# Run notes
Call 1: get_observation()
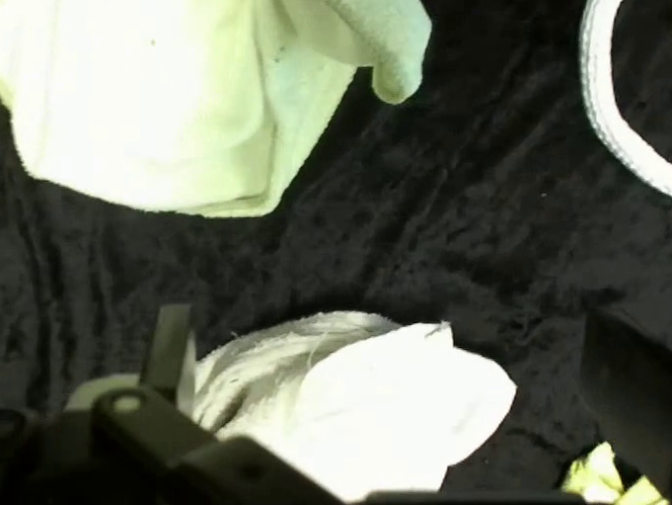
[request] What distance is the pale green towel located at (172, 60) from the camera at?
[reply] 0.287 m
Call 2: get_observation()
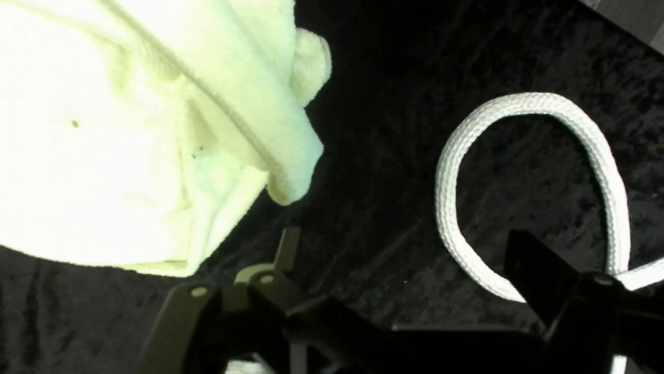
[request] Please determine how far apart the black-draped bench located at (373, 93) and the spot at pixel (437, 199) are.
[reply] 0.085 m
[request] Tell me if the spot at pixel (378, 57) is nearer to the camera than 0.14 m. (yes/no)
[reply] no
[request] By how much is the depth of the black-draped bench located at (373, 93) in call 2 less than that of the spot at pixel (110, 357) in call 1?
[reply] 0.132 m
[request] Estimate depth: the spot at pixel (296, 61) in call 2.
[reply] 0.205 m
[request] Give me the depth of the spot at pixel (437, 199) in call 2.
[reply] 0.263 m
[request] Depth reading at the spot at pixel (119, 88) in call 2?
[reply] 0.175 m
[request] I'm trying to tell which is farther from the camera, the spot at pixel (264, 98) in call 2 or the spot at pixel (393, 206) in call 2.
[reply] the spot at pixel (393, 206) in call 2
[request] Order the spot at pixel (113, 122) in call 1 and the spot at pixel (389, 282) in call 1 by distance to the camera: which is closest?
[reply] the spot at pixel (113, 122) in call 1
